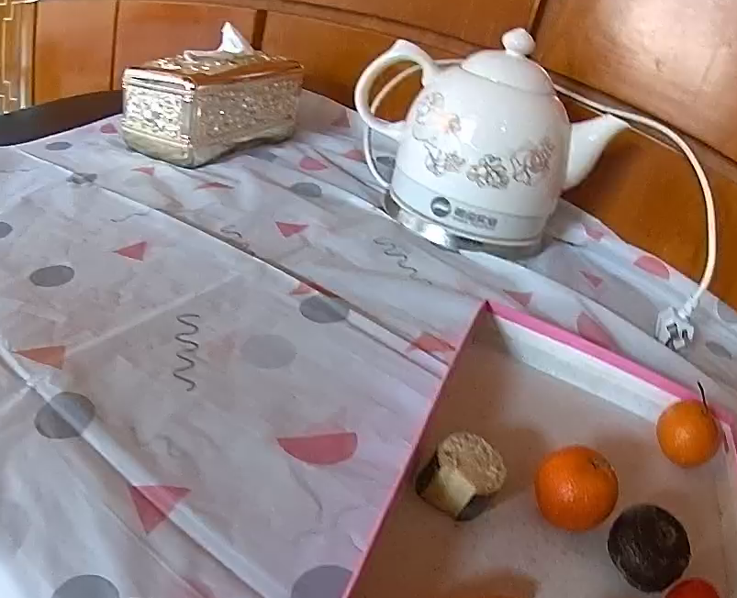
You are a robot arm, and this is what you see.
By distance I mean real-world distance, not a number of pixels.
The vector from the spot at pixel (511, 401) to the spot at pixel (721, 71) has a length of 41cm.
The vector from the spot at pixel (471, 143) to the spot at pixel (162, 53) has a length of 67cm.
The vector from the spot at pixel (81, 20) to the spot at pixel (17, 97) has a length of 41cm.
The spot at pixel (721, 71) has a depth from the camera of 44cm.
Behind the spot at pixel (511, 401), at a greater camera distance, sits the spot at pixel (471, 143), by 13cm.
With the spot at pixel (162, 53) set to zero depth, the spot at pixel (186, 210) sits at -41cm.
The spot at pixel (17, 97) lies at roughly 122cm from the camera.
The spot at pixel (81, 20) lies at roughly 96cm from the camera.
